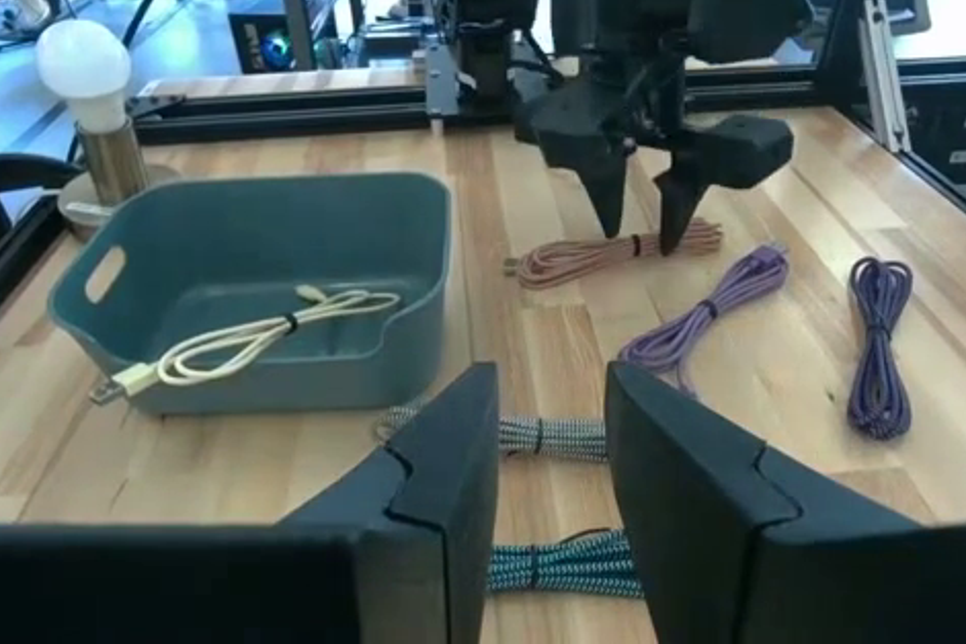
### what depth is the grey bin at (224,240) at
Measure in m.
It's 0.447 m away.

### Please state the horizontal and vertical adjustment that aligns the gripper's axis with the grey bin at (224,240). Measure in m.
You'd move 0.194 m left and 0.072 m down.

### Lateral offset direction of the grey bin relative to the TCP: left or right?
Should be left.

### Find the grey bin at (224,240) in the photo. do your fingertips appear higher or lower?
The fingertips are lower in the photo.

